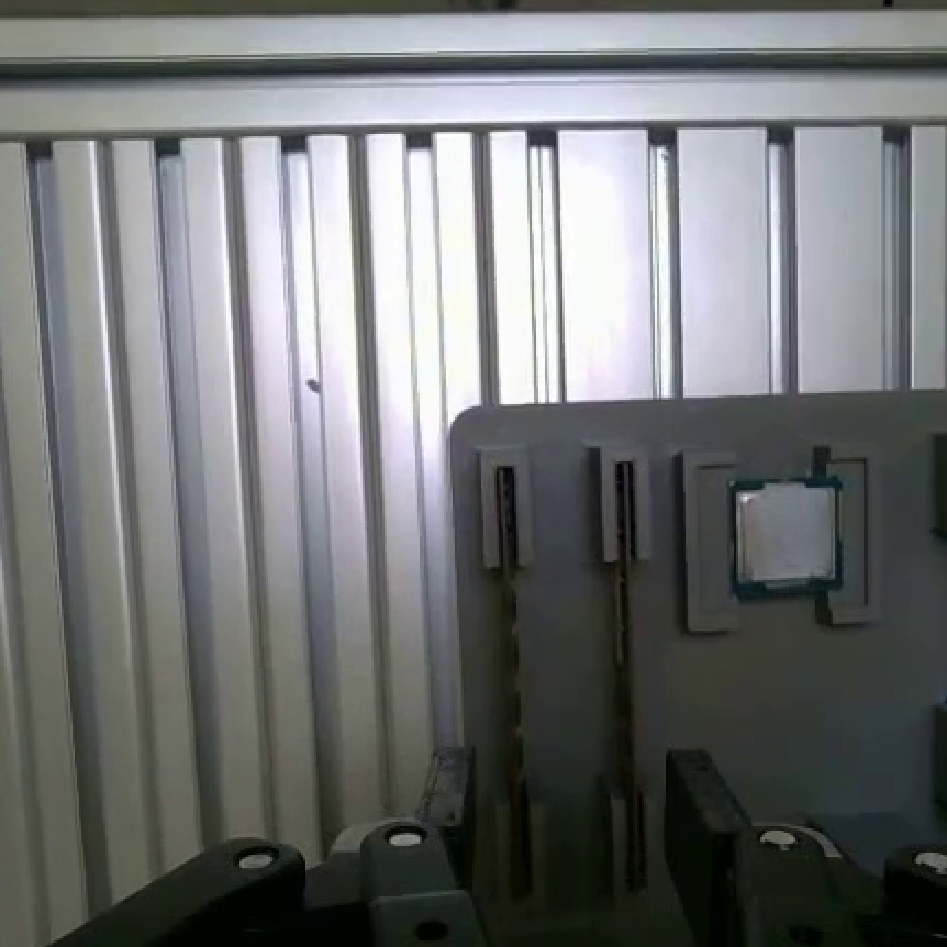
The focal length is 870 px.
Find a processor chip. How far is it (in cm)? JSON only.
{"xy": [783, 517], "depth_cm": 27.5}
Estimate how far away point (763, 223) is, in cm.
28.5
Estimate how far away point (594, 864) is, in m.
0.293
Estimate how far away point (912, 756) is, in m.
0.296
